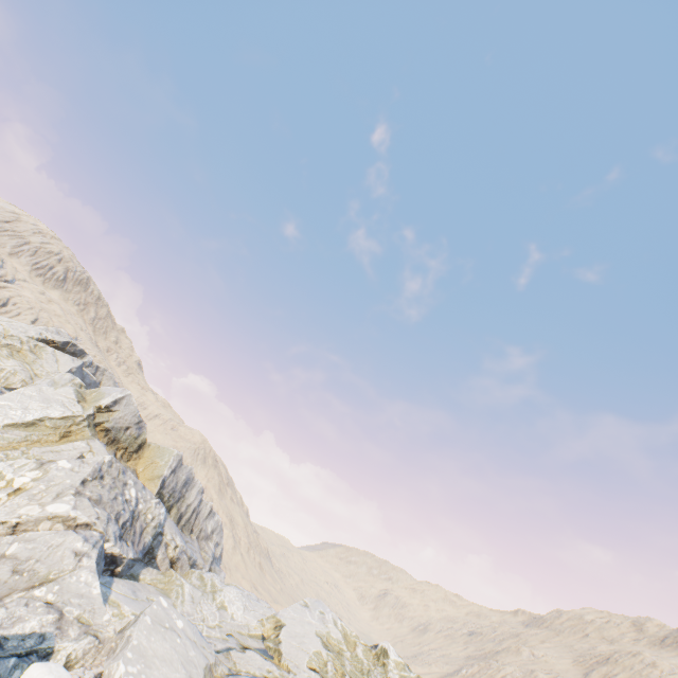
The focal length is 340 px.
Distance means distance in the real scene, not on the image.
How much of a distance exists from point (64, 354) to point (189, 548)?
2185 centimetres

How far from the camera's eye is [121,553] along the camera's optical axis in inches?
616

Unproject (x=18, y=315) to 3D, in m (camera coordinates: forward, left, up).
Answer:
(54.97, 51.96, 3.86)

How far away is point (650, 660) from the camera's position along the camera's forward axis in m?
60.6

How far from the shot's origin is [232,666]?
39.7ft

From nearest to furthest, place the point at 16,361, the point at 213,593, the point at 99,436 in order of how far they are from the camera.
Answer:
1. the point at 213,593
2. the point at 99,436
3. the point at 16,361

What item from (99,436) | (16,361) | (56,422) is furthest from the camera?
(16,361)

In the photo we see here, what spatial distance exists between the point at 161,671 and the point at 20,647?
3630 mm

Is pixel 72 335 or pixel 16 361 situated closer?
pixel 16 361

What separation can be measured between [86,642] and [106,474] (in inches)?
384

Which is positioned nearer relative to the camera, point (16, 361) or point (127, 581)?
point (127, 581)

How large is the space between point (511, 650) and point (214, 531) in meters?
80.8

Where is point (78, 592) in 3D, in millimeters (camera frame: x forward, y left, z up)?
(10586, 8121, -7923)

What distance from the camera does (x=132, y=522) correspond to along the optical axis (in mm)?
18672

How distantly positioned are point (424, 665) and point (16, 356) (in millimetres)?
92677

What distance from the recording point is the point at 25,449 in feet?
64.8

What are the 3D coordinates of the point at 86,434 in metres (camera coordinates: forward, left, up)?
(22.91, 17.07, -6.48)

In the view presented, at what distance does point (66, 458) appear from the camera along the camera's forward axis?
57.7 feet

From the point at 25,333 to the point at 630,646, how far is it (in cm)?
13074

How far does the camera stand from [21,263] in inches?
3024

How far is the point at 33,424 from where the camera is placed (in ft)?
70.3

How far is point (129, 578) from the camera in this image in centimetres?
1775

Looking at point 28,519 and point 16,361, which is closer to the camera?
point 28,519
